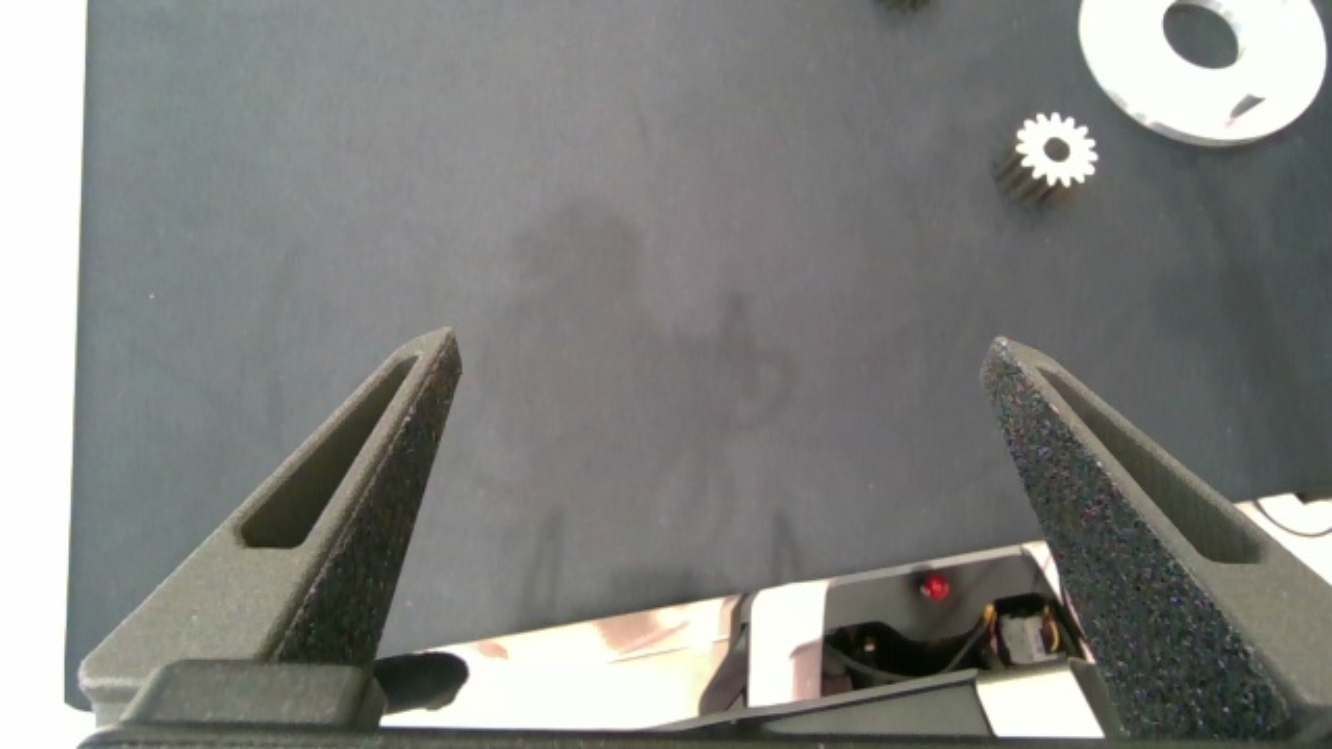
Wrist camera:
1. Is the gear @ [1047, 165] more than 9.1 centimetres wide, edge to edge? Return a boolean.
False
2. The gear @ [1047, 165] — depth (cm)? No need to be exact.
~34 centimetres.
